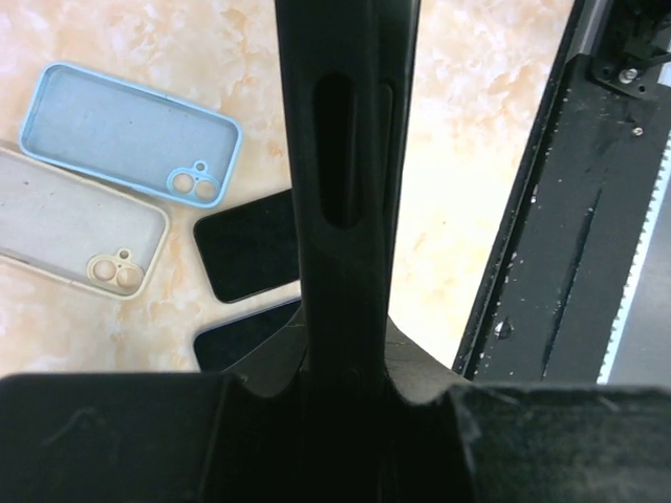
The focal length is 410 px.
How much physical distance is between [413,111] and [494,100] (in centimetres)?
7.8

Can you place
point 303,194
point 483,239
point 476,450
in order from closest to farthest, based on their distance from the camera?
point 476,450 < point 303,194 < point 483,239

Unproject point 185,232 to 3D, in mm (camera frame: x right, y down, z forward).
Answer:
(-123, -16, 322)

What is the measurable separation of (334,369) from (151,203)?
299 millimetres

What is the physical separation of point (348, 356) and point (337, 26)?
0.045 metres

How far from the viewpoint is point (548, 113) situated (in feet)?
1.245

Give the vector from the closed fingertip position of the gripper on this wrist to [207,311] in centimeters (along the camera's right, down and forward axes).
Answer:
(-10.7, 2.8, 17.4)

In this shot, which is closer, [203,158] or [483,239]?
[203,158]

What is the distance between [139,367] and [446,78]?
35.2 centimetres

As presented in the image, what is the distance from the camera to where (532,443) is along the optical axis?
0.030 metres

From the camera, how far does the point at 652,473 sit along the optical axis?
1.14 inches

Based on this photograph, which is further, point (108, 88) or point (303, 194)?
point (108, 88)

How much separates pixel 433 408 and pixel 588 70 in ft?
1.468

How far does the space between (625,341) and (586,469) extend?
1.424 feet

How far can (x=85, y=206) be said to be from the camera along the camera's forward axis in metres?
0.309

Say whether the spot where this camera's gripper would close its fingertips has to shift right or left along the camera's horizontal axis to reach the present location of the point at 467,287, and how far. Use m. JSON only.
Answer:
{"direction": "right", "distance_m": 0.110}

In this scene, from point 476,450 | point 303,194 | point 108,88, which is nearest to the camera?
point 476,450

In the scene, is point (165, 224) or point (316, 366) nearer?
point (316, 366)

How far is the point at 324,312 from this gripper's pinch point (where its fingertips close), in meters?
0.090

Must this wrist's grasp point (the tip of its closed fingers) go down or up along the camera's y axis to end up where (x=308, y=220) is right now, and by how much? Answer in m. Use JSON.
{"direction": "up", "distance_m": 0.023}

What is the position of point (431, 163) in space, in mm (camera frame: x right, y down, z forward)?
(79, -77, 359)

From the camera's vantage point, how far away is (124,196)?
1.019 feet

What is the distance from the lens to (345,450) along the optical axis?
0.229ft

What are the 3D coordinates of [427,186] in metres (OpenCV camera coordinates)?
(0.075, -0.058, 0.357)

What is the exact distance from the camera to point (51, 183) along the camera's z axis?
0.305 meters

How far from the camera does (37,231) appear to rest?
0.303 m

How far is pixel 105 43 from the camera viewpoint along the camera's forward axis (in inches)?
12.46
